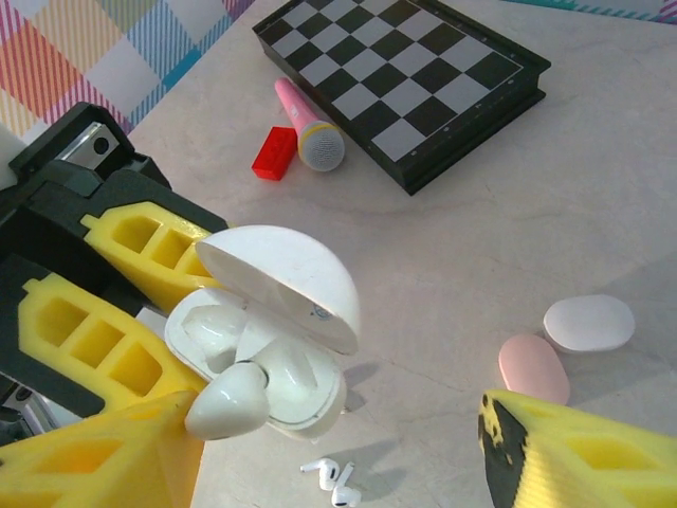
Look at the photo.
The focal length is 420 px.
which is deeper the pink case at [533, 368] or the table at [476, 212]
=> The more distant is the table.
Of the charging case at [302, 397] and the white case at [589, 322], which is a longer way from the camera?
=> It's the white case.
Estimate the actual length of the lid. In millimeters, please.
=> Roughly 39 millimetres.
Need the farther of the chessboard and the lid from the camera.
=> It's the chessboard.
